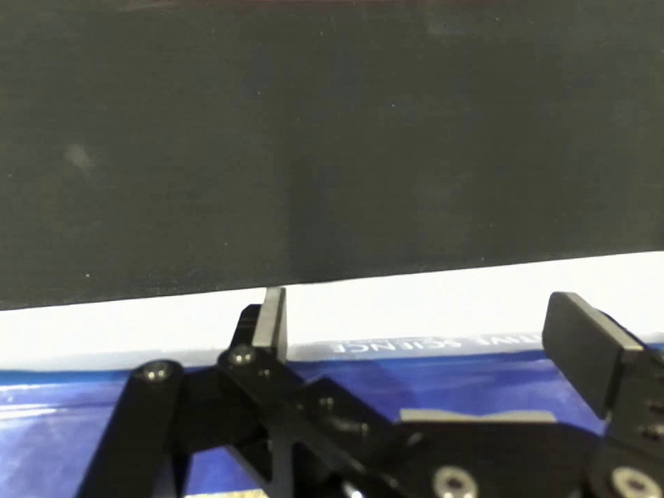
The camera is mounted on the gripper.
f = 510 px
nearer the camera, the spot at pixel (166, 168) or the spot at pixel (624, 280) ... The spot at pixel (166, 168).
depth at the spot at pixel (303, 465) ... 97 millimeters.
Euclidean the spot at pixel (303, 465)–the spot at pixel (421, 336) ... 118 millimeters.
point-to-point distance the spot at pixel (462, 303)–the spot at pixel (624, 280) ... 74 millimeters.
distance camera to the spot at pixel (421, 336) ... 206 millimeters.
